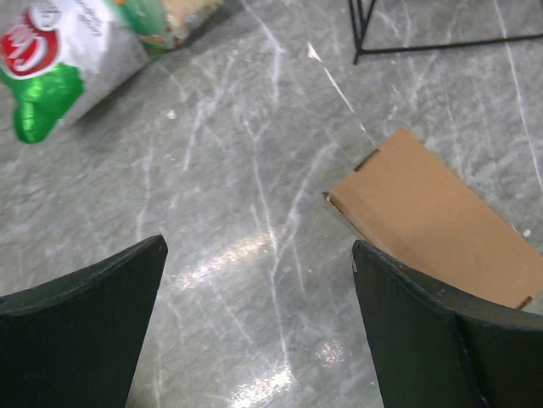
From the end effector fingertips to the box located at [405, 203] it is 190 mm.
